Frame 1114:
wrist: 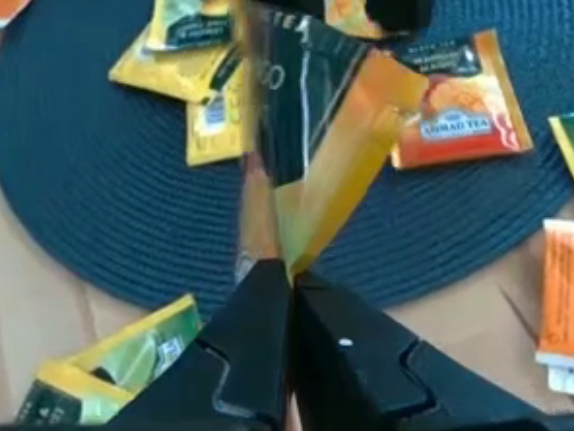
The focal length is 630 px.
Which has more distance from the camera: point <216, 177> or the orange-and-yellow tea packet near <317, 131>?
Point <216, 177>
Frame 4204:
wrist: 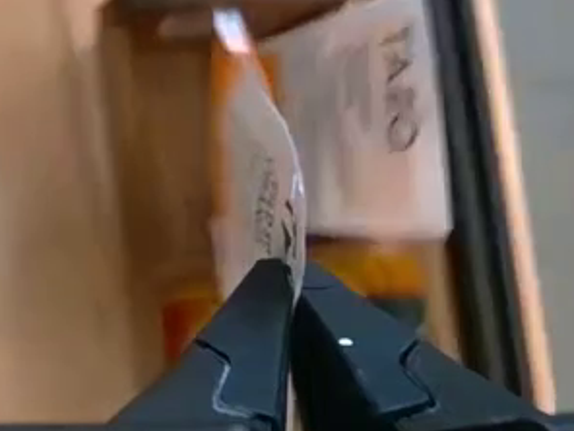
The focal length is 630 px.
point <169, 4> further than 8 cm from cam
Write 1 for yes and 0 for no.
1
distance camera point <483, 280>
About 25.8 cm
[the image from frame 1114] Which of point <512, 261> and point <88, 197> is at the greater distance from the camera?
Point <88, 197>
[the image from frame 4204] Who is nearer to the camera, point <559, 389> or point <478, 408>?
Point <478, 408>
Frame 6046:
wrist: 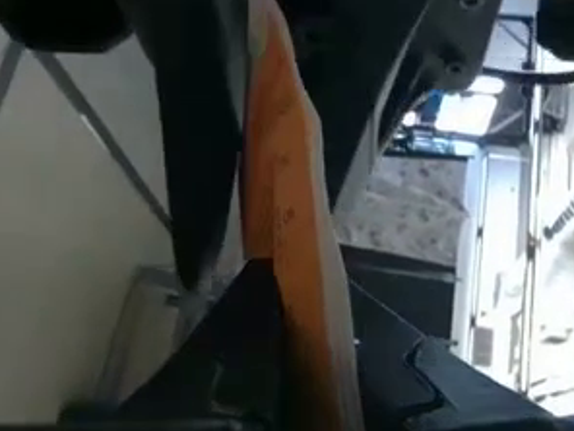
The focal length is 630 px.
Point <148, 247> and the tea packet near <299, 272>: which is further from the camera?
Point <148, 247>
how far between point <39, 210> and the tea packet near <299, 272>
About 221.6 cm
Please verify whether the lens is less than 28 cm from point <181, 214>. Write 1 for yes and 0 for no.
1
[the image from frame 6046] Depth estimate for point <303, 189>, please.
About 9.4 cm
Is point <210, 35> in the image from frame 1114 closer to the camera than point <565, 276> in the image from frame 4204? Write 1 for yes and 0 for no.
1
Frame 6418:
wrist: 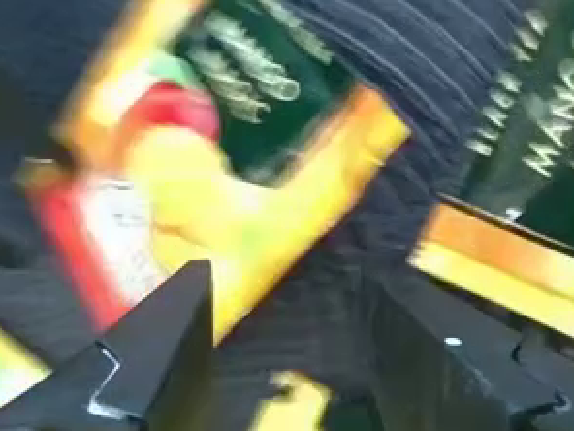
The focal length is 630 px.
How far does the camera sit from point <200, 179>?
About 12.9 cm
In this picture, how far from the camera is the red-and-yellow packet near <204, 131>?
About 12.8 cm
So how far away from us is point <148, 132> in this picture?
About 13.4 cm
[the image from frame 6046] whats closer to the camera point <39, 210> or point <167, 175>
Point <167, 175>
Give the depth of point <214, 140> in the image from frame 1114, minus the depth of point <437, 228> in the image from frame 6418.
22.4 cm
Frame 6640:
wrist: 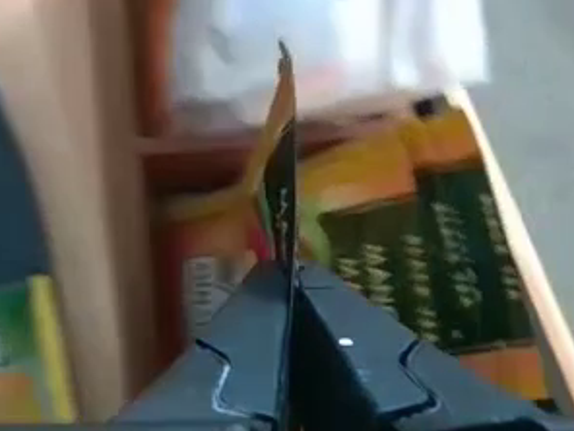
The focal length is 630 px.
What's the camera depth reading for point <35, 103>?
About 18.8 cm
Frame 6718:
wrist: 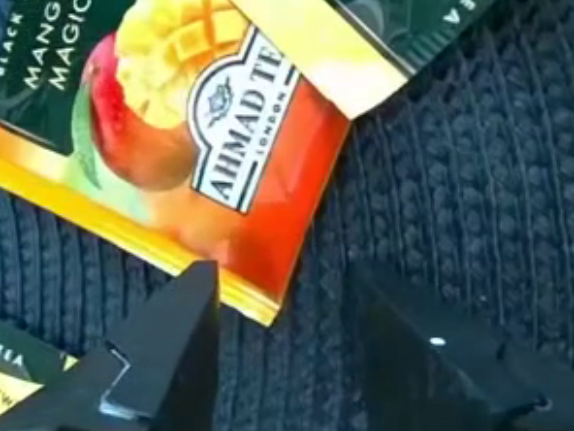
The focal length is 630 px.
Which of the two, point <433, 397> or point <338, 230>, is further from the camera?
Point <338, 230>
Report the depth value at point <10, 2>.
About 12.4 cm
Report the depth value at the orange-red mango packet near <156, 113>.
About 11.3 cm
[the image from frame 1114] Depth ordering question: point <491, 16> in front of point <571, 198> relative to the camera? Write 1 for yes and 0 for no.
0
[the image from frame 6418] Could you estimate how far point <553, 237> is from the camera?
About 10.2 cm
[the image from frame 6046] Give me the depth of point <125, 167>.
About 276.1 cm
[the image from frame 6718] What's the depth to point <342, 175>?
About 10.7 cm
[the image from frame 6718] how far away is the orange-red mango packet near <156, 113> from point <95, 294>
About 3.8 cm
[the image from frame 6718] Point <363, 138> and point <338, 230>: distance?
About 1.6 cm
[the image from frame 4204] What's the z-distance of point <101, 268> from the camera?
About 22.5 cm
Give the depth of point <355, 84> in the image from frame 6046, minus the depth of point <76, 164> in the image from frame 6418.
-2.4 cm
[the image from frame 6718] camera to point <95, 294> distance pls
About 12.2 cm
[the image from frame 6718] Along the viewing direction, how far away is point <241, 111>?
About 10.8 cm
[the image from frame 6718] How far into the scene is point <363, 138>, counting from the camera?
About 10.5 cm
